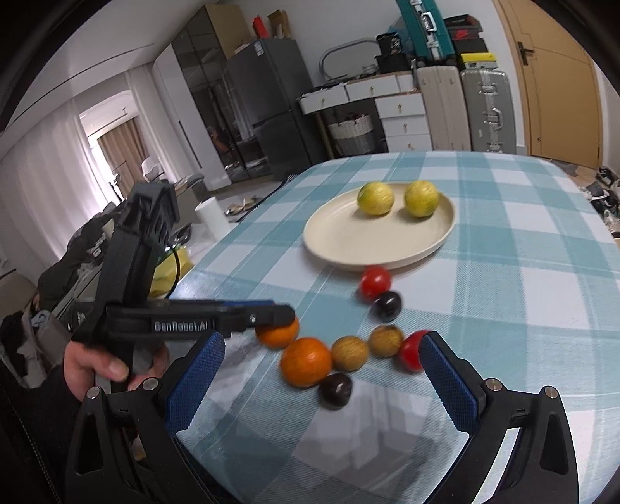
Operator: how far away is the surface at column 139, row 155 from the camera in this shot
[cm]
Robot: 332.1 centimeters
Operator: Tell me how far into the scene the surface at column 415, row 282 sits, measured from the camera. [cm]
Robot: 21.9 centimeters
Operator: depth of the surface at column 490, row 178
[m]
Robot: 0.325 meters
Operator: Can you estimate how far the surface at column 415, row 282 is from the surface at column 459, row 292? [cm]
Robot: 4.5 centimeters
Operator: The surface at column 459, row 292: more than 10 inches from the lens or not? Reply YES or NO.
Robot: NO
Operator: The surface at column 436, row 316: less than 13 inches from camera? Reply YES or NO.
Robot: YES
